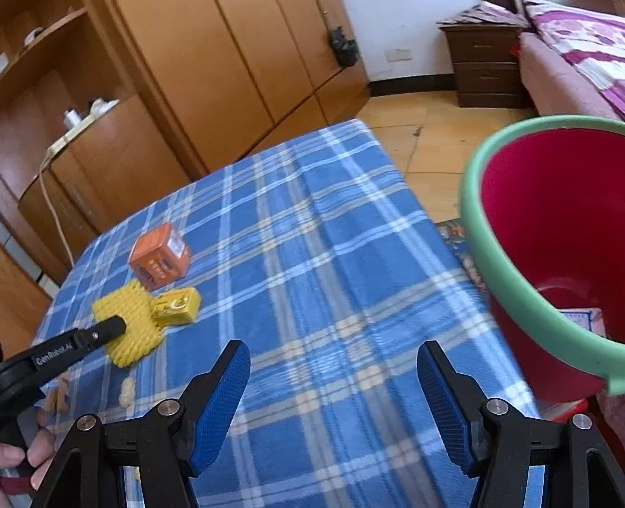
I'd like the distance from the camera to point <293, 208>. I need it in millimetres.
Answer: 303mm
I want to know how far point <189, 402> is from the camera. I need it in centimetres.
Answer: 7.7cm
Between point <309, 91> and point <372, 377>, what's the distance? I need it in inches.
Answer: 58.2in
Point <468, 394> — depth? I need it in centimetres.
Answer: 7.3cm
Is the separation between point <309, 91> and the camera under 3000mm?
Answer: Yep
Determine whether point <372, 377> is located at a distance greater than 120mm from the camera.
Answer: Yep
